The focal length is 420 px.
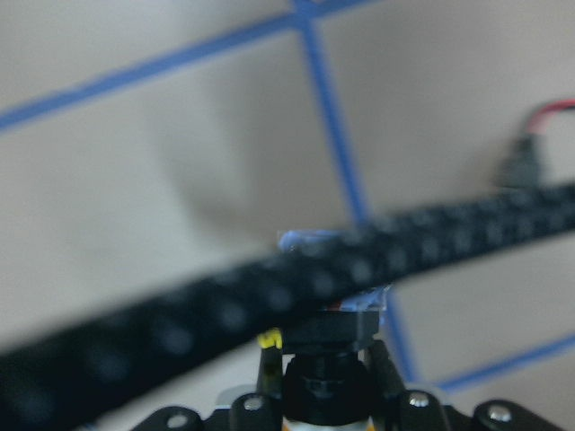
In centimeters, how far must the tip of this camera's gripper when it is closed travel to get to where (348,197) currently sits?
11.2

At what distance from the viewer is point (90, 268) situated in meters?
0.243

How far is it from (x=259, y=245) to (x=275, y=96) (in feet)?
0.283

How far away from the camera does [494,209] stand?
158mm

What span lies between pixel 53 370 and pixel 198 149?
15.7cm

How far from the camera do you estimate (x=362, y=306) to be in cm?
13.9

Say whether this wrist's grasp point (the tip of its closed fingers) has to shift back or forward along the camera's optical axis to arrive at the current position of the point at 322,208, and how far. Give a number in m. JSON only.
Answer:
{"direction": "forward", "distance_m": 0.085}

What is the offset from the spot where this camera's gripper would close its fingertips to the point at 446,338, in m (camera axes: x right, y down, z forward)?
(0.086, 0.020, 0.103)

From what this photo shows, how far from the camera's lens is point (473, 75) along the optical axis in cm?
23.9

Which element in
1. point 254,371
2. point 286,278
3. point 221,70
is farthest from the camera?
point 254,371

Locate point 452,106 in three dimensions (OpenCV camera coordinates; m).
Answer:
(0.094, -0.064, 0.241)

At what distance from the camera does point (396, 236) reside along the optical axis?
13.4 centimetres

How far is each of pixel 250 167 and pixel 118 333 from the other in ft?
0.480

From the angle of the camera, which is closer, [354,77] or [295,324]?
[295,324]

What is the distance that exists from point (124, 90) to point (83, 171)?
0.169ft

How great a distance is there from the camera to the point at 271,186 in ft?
0.794

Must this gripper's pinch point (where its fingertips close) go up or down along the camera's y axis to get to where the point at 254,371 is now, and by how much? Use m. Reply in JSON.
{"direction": "down", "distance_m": 0.038}

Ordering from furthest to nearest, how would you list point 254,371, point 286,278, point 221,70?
point 254,371, point 221,70, point 286,278

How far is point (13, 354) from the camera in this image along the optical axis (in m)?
0.104

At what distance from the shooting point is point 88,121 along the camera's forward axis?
0.755ft

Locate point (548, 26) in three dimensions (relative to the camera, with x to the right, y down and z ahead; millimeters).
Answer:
(148, -109, 237)

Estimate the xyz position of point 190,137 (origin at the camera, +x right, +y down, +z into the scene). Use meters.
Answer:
(-0.056, -0.045, 0.235)

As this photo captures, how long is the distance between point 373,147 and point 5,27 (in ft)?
0.688

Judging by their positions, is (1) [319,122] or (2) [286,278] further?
(1) [319,122]

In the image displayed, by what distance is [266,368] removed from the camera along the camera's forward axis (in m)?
0.132

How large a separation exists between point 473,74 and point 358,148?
78mm

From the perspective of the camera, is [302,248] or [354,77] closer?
[302,248]
